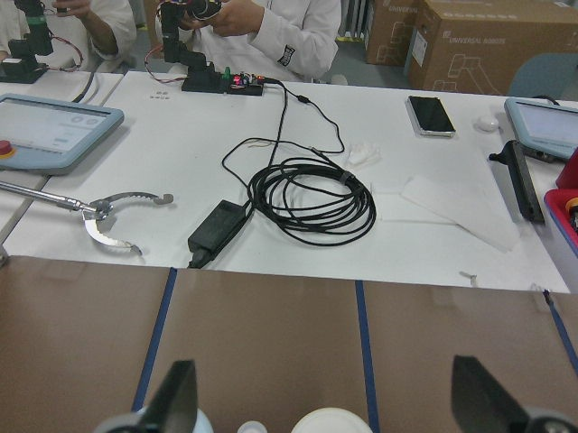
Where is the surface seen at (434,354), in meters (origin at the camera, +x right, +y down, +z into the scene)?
(0.163, 0.156, 0.474)

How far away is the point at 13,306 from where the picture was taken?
490 millimetres

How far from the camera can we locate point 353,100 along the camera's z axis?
1.03m

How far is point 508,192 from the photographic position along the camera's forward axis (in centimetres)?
80.4

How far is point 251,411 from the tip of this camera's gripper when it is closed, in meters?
0.30

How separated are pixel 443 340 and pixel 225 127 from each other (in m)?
0.64

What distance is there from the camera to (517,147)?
837mm

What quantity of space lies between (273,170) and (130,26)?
97.4 centimetres

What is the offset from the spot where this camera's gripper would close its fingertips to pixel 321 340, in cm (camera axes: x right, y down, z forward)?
(2.3, 8.4, 31.9)

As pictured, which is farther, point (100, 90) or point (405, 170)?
point (100, 90)

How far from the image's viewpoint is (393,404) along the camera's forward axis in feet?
1.42

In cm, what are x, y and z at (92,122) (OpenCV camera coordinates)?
(-40.1, -19.1, 84.8)

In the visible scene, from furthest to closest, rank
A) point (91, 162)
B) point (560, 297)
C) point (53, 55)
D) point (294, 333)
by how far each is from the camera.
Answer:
point (53, 55)
point (91, 162)
point (560, 297)
point (294, 333)

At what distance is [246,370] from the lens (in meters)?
0.45

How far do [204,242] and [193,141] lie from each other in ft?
1.04

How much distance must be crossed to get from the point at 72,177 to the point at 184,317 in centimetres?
43.9

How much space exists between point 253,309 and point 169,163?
426mm

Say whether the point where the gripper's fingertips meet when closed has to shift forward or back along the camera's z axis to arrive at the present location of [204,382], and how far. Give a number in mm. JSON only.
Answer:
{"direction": "forward", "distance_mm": 279}

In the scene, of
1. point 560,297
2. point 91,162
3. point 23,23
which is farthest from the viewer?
point 23,23

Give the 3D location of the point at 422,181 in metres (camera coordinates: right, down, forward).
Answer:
(0.254, -0.068, 0.814)

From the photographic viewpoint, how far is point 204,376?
0.44m

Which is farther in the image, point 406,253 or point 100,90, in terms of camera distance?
point 100,90

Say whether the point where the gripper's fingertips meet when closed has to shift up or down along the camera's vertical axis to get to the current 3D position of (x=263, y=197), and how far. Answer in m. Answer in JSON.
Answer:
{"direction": "up", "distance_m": 0.092}

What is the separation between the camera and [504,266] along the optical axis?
0.67 meters

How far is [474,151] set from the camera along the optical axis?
896 millimetres

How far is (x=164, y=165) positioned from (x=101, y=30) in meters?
0.77

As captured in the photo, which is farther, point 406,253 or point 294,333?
point 406,253
